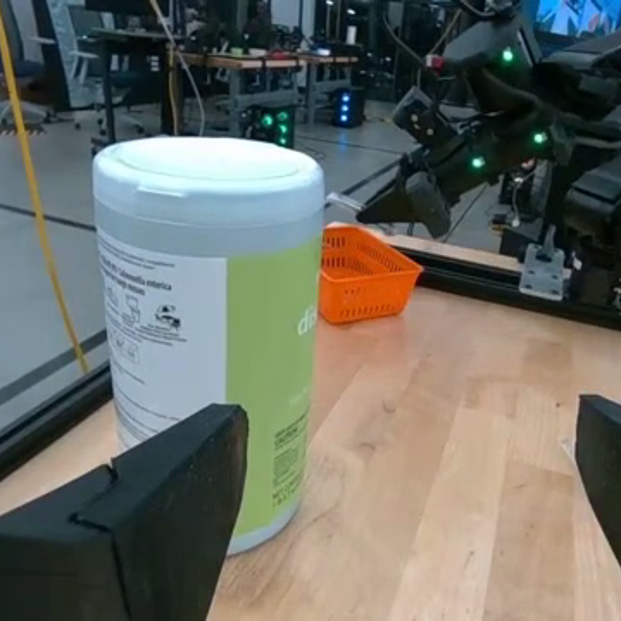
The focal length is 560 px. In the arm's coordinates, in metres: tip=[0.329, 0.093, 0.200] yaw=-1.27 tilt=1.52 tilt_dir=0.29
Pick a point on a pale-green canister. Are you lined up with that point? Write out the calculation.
Pale-green canister: at (211, 328)
Spot straight below the gripper: below the image
Gap right in the image ≈ -0.071 m
Gap up in the image ≈ 0.132 m
Image right, in the arm's axes = (cos(yaw), sin(yaw)) = (cos(-1.27), sin(-1.27)) = (0.296, -0.955)
Image up, in the arm's axes = (-sin(yaw), cos(yaw)) = (0.955, 0.296)
Move = gap right × image right + gap up × image up = -0.071 × (0.296, -0.955) + 0.132 × (0.955, 0.296) = (0.105, 0.107) m
New position = tip + move = (0.329, 0.093) + (0.105, 0.107) = (0.434, 0.200) m
Length of the move = √(0.105² + 0.107²) = 0.150 m
Lined up (within 0.02 m)? 0.150 ≥ 0.02, so no
